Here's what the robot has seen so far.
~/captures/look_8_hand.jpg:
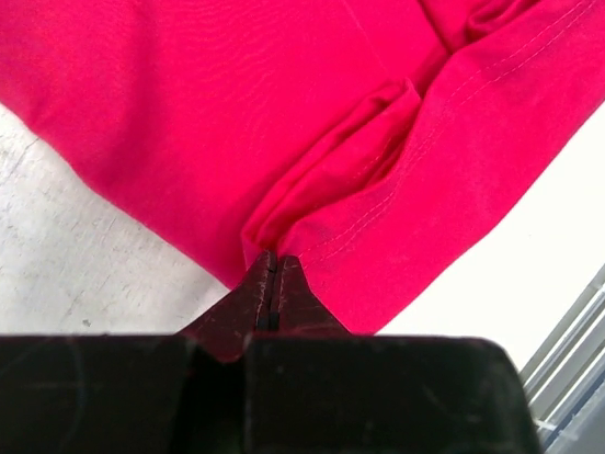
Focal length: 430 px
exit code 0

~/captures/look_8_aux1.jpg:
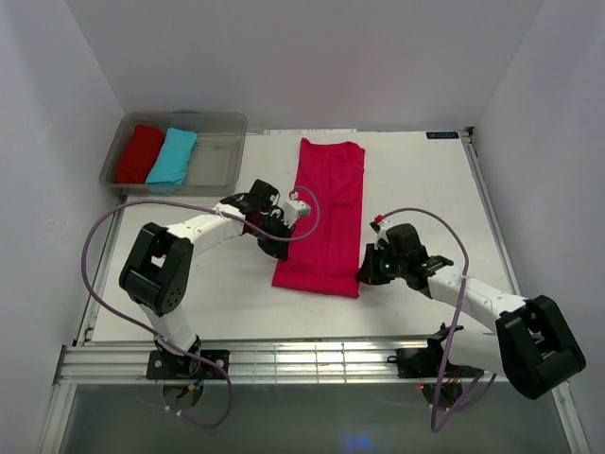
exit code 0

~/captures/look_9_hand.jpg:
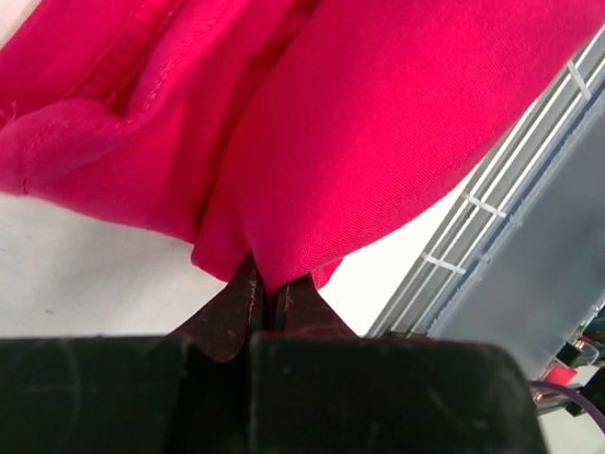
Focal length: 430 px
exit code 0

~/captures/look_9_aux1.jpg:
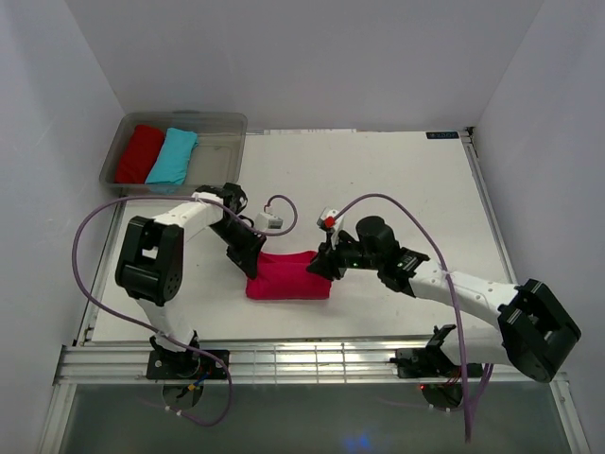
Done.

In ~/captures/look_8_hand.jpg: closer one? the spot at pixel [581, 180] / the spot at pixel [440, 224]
Looks like the spot at pixel [440, 224].

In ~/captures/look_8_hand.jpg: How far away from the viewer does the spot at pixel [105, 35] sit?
Close to 5.2 in.

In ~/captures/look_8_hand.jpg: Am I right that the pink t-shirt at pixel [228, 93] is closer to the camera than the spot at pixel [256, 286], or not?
no

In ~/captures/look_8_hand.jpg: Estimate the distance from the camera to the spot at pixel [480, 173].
Approximately 7.2 in.

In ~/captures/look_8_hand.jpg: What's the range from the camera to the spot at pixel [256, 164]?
Roughly 6.4 in from the viewpoint.

